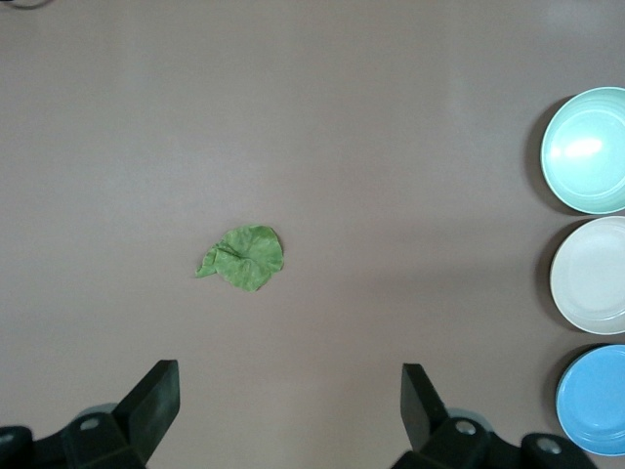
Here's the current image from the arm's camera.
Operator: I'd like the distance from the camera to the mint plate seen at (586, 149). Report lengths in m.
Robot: 0.617 meters.
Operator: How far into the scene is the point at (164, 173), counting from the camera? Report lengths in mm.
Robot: 620 millimeters.
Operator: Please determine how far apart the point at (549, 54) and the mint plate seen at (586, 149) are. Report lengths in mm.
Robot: 167 millimeters.
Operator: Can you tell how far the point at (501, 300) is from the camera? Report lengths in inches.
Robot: 25.3 inches.
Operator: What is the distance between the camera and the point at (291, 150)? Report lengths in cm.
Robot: 61.9 centimeters.
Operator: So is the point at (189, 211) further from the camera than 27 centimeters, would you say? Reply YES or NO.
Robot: YES.
